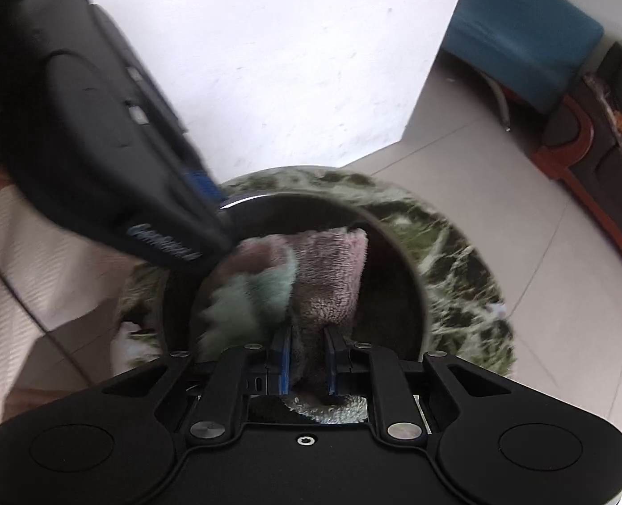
The camera's distance to point column 485, row 184 comes out to 1158 mm.
Looking through the camera, the pink-green cloth at column 327, row 266 is about 145 mm away.
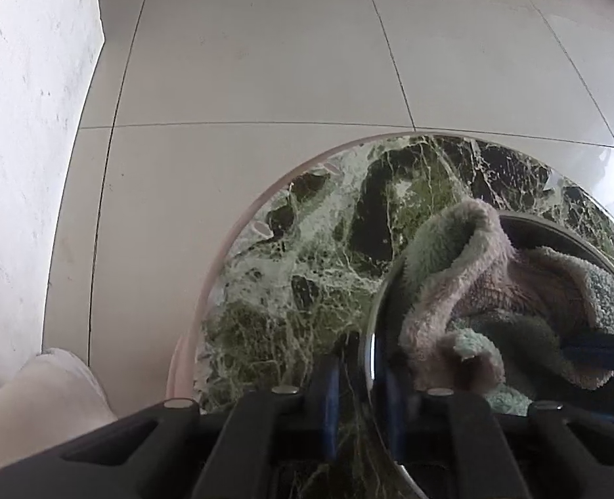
The camera's distance to the round green marble table at column 297, row 263 comes out to 239 mm.
Looking through the camera, point column 454, row 18 is about 1249 mm away.
